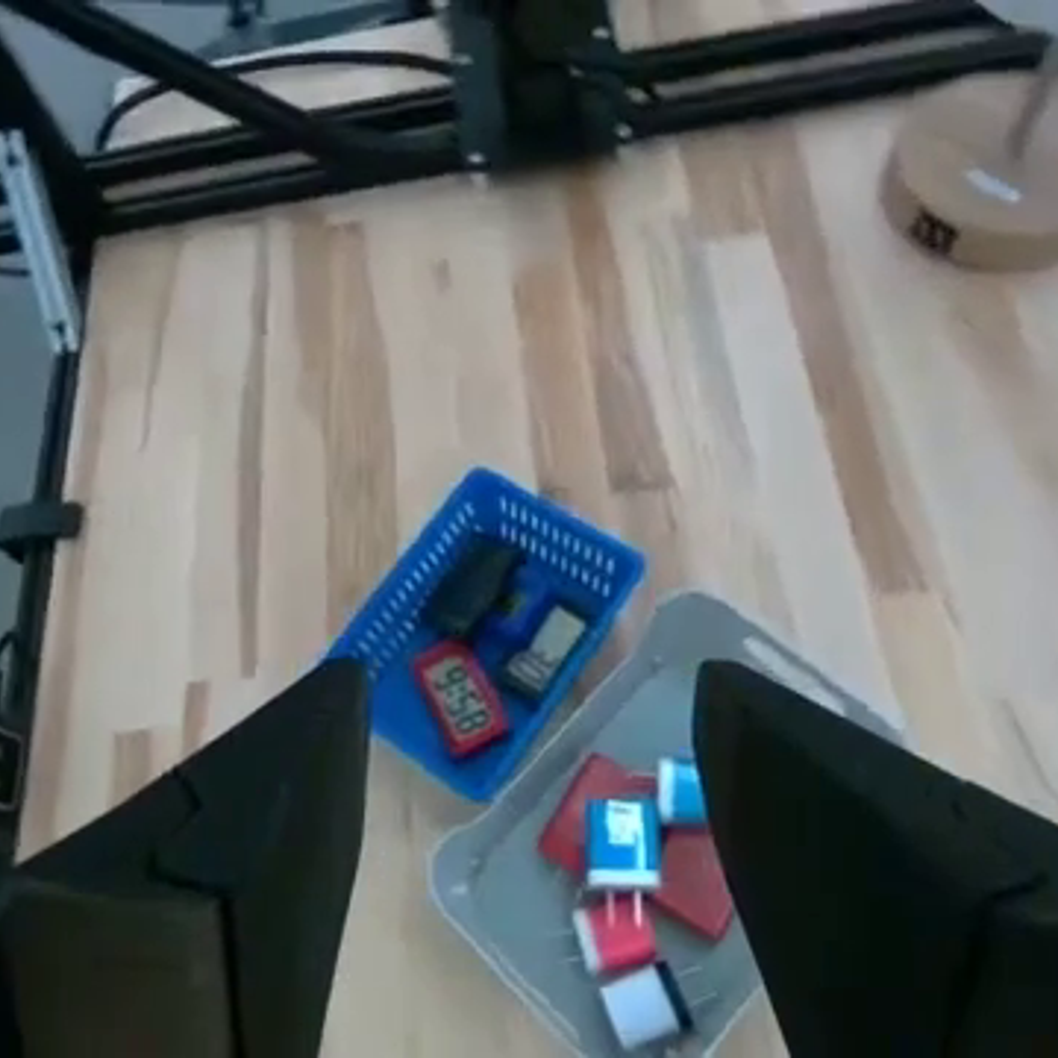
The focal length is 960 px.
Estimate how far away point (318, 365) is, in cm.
66.2
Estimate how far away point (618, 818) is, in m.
0.438
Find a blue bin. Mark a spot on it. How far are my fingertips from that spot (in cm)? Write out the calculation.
Where the fingertips would meet: at (537, 697), depth ~ 10.9 cm
Blue bin: at (583, 559), depth ~ 52.6 cm
Ahead = object depth - fingertip depth = 52.6 - 10.9 = 41.7 cm
Right of the fingertips ~ 6.5 cm
Down from the fingertips ~ -0.5 cm
Straight-line distance = sqrt(ahead**2 + right**2 + down**2) = sqrt(41.7**2 + 6.5**2 + (-0.5)**2) = 42.2 cm
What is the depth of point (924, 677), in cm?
50.5
